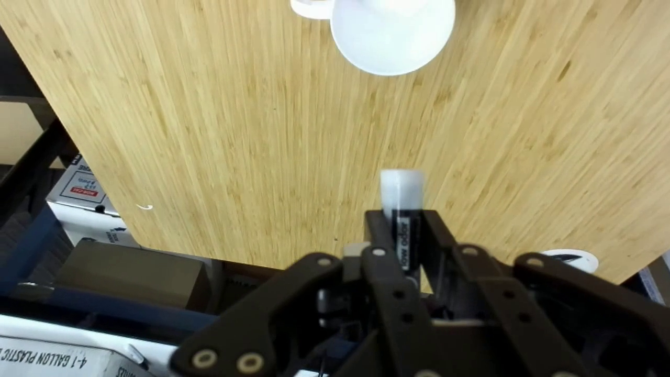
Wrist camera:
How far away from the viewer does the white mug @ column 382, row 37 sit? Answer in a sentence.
In this image, the depth of the white mug @ column 382, row 37 is roughly 233 mm.
